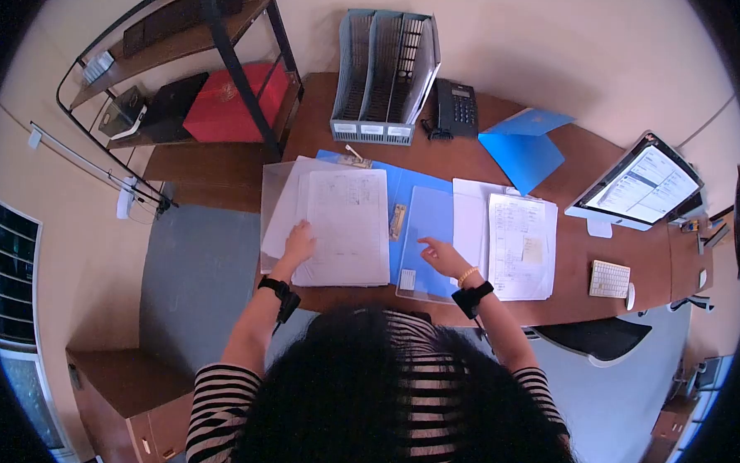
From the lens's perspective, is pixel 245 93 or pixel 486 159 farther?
pixel 486 159

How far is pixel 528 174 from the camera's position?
68.5cm

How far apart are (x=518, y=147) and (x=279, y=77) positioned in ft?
2.55

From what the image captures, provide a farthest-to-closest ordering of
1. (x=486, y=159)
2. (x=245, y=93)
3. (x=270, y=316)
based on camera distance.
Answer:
(x=486, y=159)
(x=245, y=93)
(x=270, y=316)

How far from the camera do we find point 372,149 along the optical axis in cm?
69.8

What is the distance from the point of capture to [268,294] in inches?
16.53

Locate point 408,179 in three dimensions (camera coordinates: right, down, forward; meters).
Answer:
(0.106, -0.140, 0.681)

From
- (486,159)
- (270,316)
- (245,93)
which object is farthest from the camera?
(486,159)

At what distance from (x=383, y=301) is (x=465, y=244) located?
0.852ft

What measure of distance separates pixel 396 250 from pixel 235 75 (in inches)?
22.31

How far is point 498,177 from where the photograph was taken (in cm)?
68.0

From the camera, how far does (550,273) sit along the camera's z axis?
1.986 feet

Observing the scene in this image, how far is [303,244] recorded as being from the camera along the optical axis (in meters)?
0.55

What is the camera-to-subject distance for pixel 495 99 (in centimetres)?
68.7

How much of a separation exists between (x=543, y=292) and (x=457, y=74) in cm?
72.1

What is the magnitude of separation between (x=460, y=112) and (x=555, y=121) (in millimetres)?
381

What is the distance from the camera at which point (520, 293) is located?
59.4 cm

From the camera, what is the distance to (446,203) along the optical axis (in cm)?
66.7

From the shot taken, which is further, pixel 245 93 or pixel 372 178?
pixel 372 178

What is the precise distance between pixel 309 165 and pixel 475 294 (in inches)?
21.11

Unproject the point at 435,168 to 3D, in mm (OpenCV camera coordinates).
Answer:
(186, -177, 689)

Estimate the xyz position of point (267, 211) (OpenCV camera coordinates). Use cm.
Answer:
(-27.6, -5.3, 65.0)

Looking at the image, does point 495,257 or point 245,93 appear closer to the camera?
point 245,93
